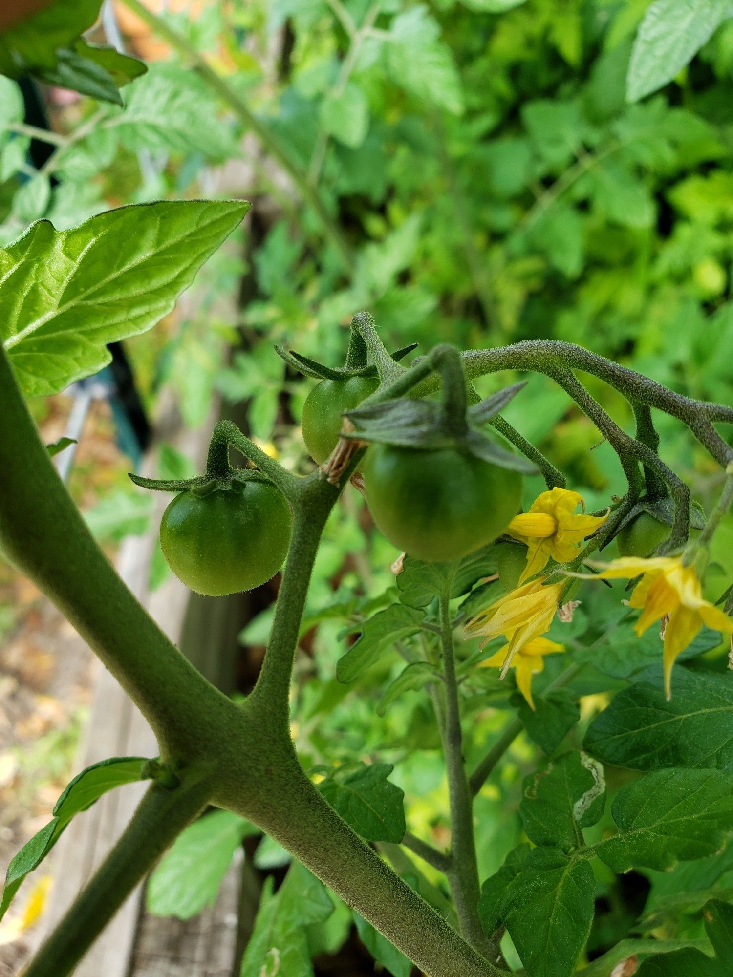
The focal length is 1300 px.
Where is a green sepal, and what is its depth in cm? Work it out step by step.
Position in the image: (435, 429)
Opposite edges: (345, 415), (530, 462)
Apparent size = sqrt((530 - 345)^2 + (462 - 415)^2) = 191 px
True size ≈ 2.6 cm
Distance = focal length * true size / apparent size = 1300 * 2.6 / 191 = 17.7 cm
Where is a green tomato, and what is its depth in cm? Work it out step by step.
Position in the image: (438, 499)
Opposite edges: (365, 485), (516, 513)
Apparent size = sqrt((516 - 365)^2 + (513 - 485)^2) = 154 px
True size ≈ 2.0 cm
Distance = focal length * true size / apparent size = 1300 * 2.0 / 154 = 16.9 cm
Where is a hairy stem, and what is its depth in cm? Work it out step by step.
Position in the image: (458, 793)
Opposite edges: (449, 573), (479, 948)
Apparent size = sqrt((479 - 449)^2 + (948 - 573)^2) = 376 px
True size ≈ 6.6 cm
Distance = focal length * true size / apparent size = 1300 * 6.6 / 376 = 22.8 cm
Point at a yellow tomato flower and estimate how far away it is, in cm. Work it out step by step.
Position in the image: (552, 528)
Opposite edges: (519, 578), (582, 501)
Apparent size = sqrt((582 - 519)^2 + (578 - 501)^2) = 99 px
True size ≈ 1.5 cm
Distance = focal length * true size / apparent size = 1300 * 1.5 / 99 = 19.7 cm
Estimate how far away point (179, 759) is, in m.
0.193
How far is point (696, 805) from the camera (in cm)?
20.3
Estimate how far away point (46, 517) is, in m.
0.180
